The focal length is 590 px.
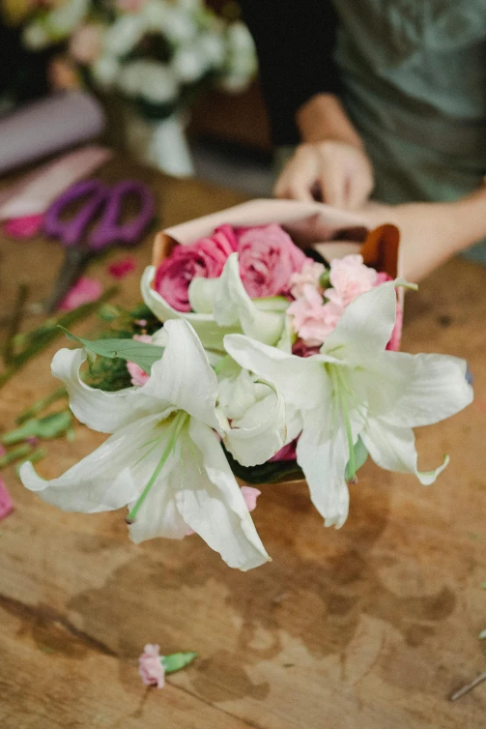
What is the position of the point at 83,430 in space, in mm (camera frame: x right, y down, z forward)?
(-180, 75, 665)

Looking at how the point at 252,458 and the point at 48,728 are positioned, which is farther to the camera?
the point at 48,728

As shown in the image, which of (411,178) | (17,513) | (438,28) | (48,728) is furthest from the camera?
(411,178)

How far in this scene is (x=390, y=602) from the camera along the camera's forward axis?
52 centimetres

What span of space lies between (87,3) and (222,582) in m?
1.27

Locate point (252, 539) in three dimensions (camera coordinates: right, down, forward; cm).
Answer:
(1, 11, 36)

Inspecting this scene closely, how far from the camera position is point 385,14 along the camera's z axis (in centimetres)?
78

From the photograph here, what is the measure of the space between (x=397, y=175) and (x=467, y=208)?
324mm

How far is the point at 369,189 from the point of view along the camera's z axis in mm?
770

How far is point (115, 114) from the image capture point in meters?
1.56

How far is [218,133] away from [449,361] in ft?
6.55

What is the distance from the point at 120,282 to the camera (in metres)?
0.83

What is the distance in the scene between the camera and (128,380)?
20.2 inches

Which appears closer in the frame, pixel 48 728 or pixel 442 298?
pixel 48 728

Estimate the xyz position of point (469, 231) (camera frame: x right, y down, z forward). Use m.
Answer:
(0.25, -0.15, 0.66)

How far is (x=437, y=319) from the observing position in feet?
2.40

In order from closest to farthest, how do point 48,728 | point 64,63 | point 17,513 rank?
point 48,728, point 17,513, point 64,63

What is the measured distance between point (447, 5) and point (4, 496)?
2.54 feet

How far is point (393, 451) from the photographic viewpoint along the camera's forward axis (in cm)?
43

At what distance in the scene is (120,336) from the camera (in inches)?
21.3

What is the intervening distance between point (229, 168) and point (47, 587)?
188cm

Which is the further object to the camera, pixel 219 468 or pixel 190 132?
pixel 190 132

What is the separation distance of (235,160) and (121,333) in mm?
1824
